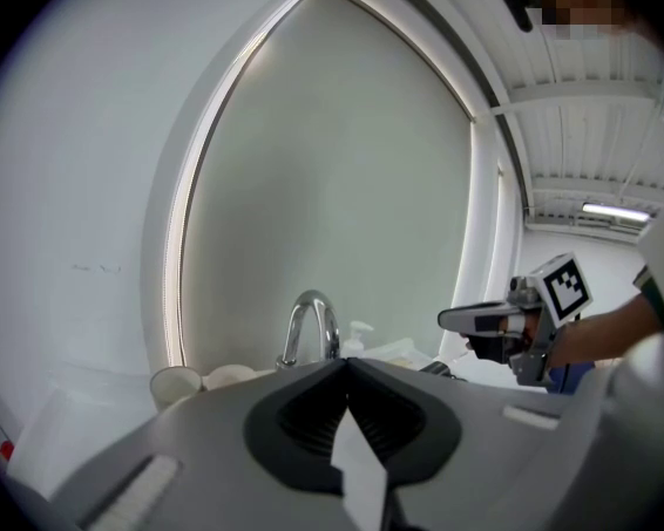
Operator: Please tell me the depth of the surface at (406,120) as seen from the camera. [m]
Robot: 0.682 meters
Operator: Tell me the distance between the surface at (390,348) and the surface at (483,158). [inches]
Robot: 64.5 inches
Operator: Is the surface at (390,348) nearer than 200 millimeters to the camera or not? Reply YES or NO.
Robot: NO
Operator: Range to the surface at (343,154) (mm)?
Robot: 539 millimeters
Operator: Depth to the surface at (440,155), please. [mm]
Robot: 858 millimeters
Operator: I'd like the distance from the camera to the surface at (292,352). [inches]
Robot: 11.1 inches
